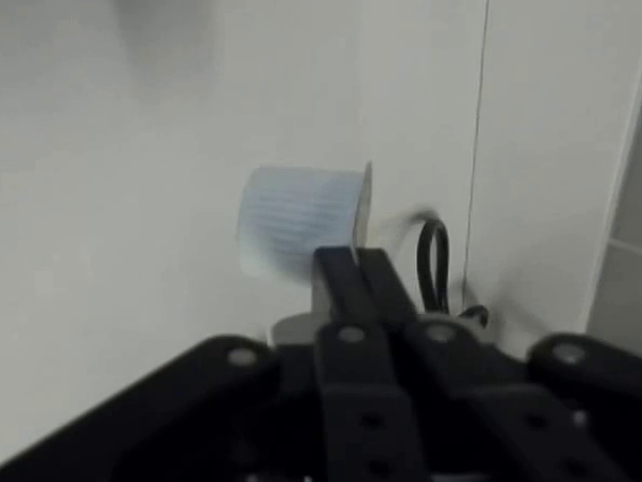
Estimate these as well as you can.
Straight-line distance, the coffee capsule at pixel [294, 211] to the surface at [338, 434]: 3.6 in.
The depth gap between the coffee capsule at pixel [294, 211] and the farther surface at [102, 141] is 2.3 in.
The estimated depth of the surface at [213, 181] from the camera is 12.1 in.
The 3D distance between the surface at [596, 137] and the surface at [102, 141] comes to 16.4 in.
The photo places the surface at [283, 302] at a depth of 15.7 in.
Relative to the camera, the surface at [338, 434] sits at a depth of 3.8 in.
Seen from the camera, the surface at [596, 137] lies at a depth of 22.4 in.
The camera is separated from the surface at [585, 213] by 23.9 in.
